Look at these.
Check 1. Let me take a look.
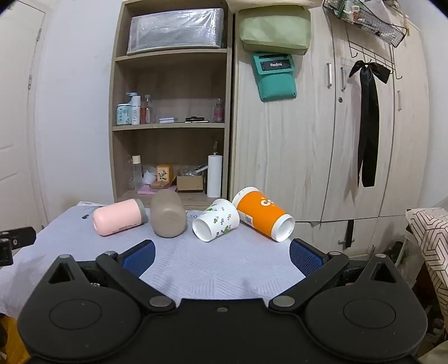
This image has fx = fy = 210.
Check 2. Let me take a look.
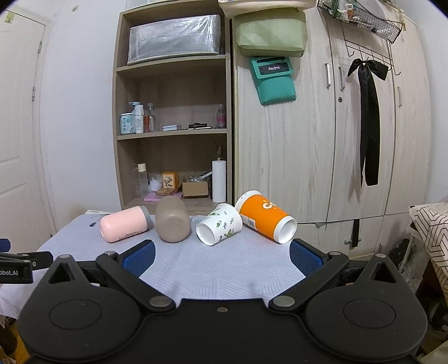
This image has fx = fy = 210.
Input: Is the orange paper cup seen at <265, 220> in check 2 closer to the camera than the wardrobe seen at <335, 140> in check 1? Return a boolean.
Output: True
